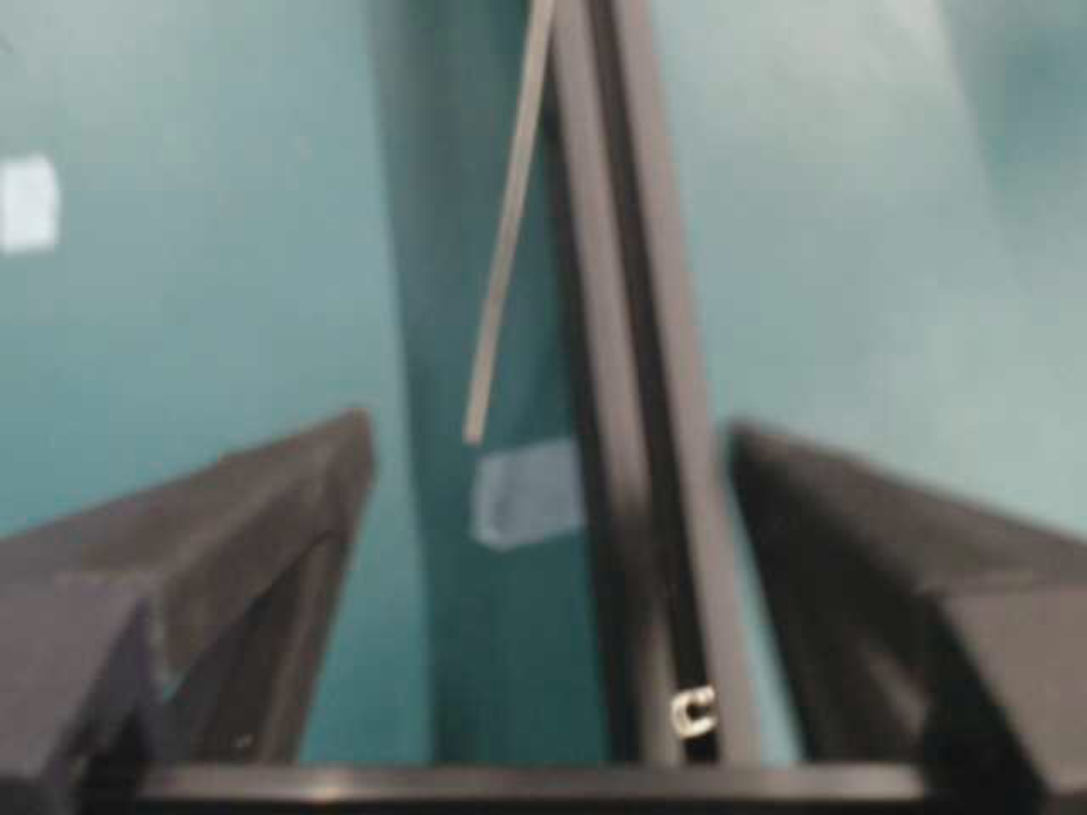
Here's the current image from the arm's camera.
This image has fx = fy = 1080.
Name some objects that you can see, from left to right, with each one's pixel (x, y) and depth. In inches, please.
1. white tape piece: [530, 494], 8.2 in
2. small white clip: [693, 715], 6.7 in

